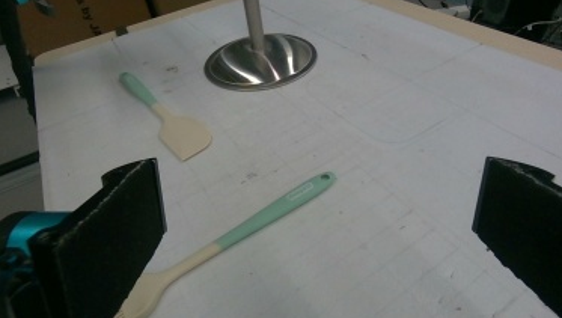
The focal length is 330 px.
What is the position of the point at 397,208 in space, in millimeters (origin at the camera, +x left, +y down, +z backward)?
(-86, 37, -242)

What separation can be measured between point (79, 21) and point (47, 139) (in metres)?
1.509

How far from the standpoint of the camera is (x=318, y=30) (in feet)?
1.566

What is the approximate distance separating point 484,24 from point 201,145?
160.7 cm

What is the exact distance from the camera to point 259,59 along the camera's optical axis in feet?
1.351

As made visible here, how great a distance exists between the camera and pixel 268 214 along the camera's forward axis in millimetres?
247

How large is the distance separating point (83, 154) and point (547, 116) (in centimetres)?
44.5

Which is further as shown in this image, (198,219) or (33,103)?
(33,103)

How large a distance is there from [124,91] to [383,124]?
316 mm

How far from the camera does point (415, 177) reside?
0.859ft

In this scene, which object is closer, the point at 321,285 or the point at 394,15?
the point at 321,285

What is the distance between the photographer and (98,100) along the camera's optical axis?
0.401 metres

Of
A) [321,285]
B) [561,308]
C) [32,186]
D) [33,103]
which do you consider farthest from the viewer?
[32,186]

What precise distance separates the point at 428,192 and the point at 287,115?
156mm

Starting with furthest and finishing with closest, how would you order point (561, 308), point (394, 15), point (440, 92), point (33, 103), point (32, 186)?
1. point (32, 186)
2. point (394, 15)
3. point (33, 103)
4. point (440, 92)
5. point (561, 308)

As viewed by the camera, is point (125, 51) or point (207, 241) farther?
point (125, 51)

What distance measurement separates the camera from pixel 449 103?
325mm

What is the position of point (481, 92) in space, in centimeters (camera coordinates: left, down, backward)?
(-20.5, -6.8, -33.1)

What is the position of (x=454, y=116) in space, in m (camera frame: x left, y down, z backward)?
(-0.165, -0.040, -0.309)

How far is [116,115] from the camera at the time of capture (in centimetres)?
37.3

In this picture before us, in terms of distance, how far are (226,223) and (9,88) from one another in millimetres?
2014

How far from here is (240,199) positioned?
0.869 ft

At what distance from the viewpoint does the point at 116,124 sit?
14.18 inches
